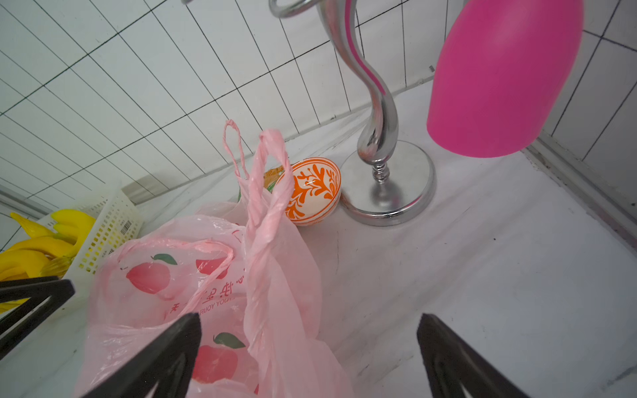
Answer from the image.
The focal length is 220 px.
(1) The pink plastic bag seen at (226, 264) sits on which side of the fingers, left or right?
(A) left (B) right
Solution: A
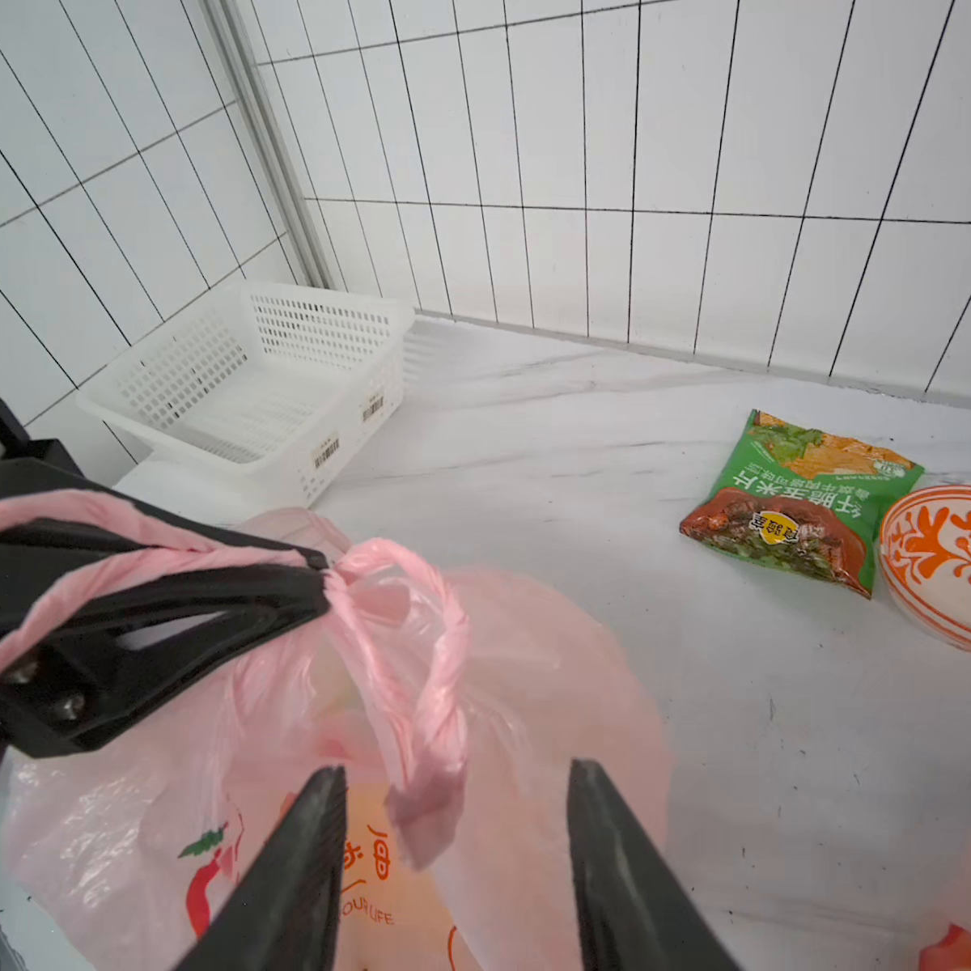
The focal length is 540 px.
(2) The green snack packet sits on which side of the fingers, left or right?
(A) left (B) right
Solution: B
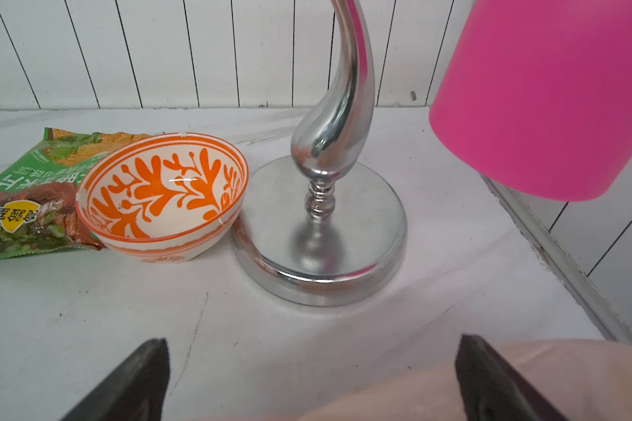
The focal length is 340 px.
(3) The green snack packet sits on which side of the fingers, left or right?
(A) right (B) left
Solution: B
